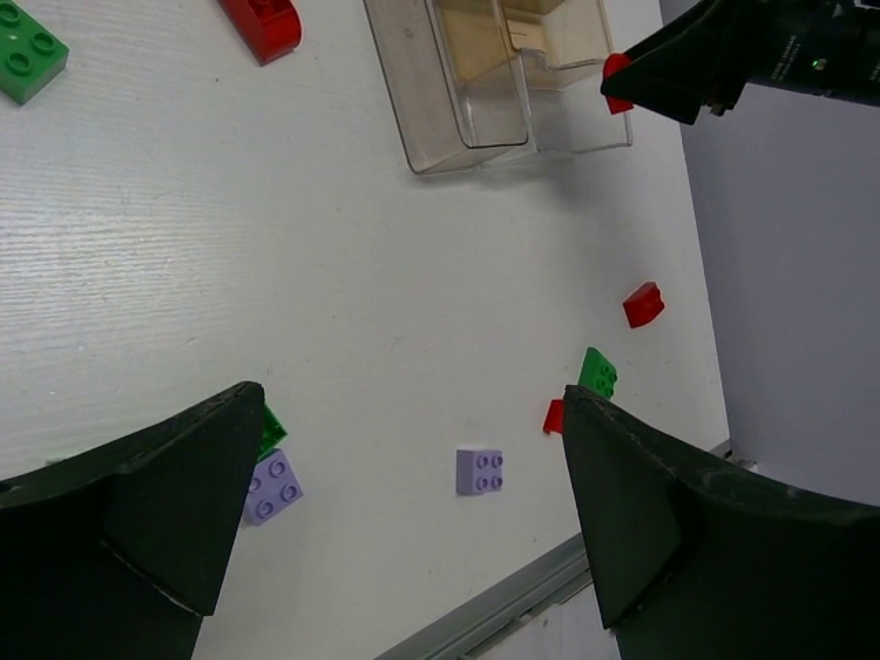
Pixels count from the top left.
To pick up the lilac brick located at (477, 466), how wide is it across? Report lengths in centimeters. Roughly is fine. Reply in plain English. The width of the lilac brick located at (477, 466) is 4 cm.
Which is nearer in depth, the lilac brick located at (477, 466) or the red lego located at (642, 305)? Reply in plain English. Weighing the lilac brick located at (477, 466) against the red lego located at (642, 305) for camera distance, the nearer is the lilac brick.
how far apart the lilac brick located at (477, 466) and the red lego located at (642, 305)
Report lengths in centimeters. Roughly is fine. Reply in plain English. Measured point to point, the lilac brick located at (477, 466) and the red lego located at (642, 305) are 30 cm apart.
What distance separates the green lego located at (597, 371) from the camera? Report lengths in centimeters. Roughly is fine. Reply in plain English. The camera is separated from the green lego located at (597, 371) by 53 cm.
